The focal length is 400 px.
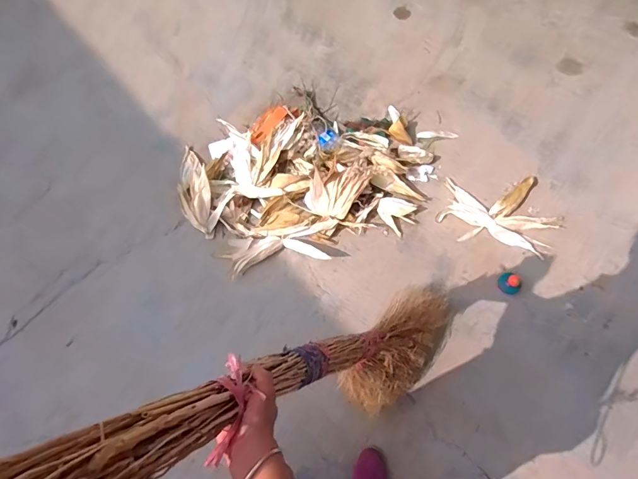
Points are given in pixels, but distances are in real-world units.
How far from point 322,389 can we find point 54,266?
1.050 metres

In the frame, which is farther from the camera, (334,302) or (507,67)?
(507,67)

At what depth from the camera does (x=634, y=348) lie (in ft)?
4.255

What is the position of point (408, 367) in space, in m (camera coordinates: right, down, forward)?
(0.251, 0.361, 1.135)

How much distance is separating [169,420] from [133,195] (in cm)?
137.2

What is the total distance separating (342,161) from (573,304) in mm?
931

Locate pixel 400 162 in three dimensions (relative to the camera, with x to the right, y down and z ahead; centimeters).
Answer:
(30.5, -28.8, 150.4)

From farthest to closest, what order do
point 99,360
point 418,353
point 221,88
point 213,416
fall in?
point 221,88 → point 99,360 → point 418,353 → point 213,416

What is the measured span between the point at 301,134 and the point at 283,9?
2.928 ft

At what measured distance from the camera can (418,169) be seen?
5.068 feet

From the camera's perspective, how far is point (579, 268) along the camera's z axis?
1.402 metres

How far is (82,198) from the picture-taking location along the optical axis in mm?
1555

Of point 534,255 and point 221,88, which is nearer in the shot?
point 534,255

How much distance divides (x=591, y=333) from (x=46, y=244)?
1913 millimetres

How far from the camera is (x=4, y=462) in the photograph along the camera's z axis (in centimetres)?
27.2

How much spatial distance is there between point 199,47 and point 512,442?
79.64 inches

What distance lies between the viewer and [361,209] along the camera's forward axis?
4.758 feet

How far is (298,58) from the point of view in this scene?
188.4 cm

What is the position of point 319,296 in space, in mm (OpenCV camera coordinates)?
(3, 194, 1371)

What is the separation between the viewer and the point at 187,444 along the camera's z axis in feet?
1.338

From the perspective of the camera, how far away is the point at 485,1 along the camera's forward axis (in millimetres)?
2015

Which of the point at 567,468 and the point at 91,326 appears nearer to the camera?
the point at 567,468

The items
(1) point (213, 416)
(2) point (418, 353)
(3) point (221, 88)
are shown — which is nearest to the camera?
(1) point (213, 416)
